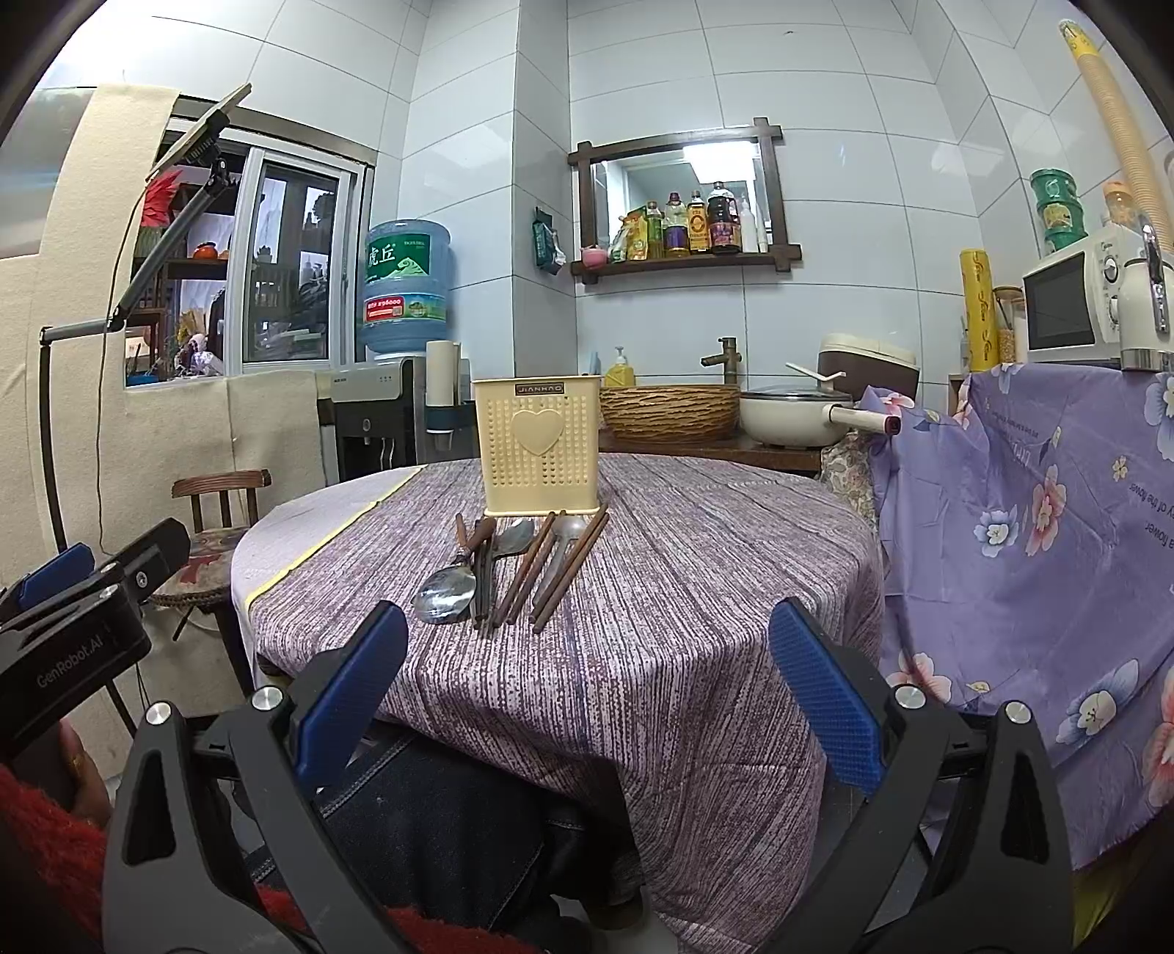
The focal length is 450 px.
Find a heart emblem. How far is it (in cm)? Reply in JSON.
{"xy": [536, 432], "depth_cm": 49.0}
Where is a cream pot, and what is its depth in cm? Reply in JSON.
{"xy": [789, 419], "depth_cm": 89.3}
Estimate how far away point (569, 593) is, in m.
0.313
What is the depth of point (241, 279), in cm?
85.7
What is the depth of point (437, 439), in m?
1.123
